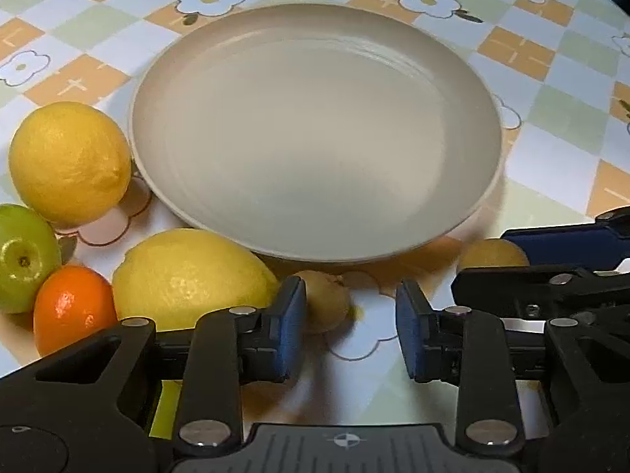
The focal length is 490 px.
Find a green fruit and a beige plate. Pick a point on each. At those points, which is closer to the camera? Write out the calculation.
Green fruit: at (10, 249), depth ≈ 15.3 cm
Beige plate: at (299, 131), depth ≈ 26.1 cm
Compare the depths: 15.3 < 26.1
Closer: green fruit
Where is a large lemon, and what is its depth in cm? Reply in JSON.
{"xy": [68, 152], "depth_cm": 17.6}
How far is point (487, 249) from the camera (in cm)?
18.0
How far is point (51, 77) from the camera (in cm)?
27.6
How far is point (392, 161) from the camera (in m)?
0.256
